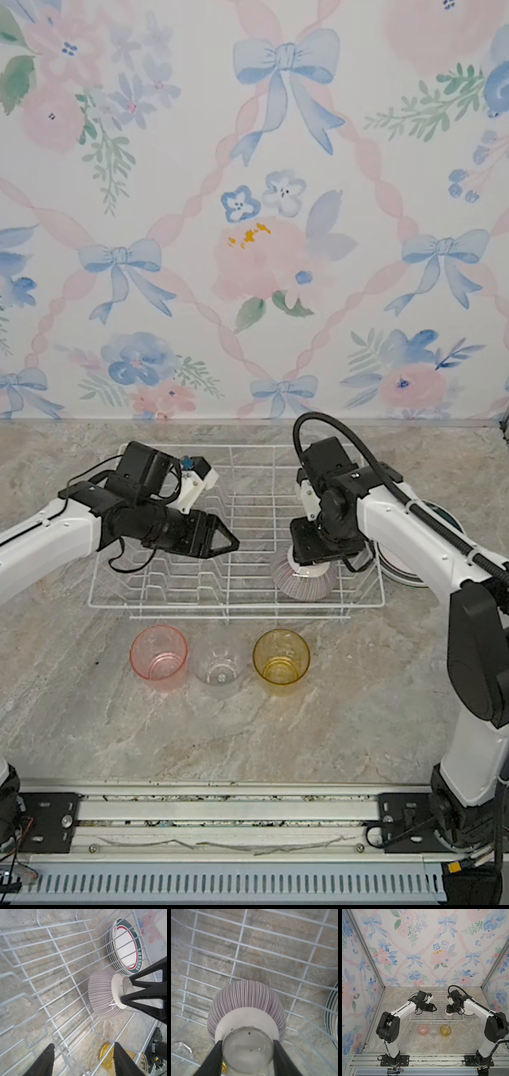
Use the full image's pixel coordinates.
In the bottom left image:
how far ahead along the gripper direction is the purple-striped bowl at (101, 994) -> 9.5 cm.
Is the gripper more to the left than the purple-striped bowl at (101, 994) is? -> Yes.
